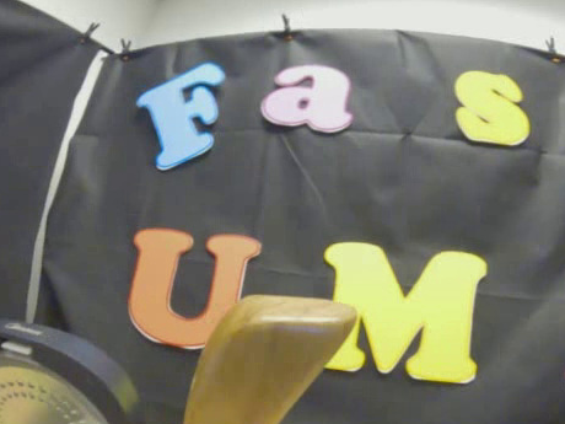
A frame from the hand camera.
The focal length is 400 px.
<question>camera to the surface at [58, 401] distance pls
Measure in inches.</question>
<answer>Approximately 10.3 in</answer>
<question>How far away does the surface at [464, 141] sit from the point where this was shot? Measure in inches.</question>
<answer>Approximately 35.3 in</answer>
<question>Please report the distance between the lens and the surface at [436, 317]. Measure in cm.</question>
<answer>Approximately 76.0 cm</answer>
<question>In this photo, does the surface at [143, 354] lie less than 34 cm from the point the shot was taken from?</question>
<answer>No</answer>
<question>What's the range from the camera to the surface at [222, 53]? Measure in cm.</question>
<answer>Approximately 118.6 cm</answer>
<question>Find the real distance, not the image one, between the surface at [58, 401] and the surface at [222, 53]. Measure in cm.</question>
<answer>Approximately 120.4 cm</answer>
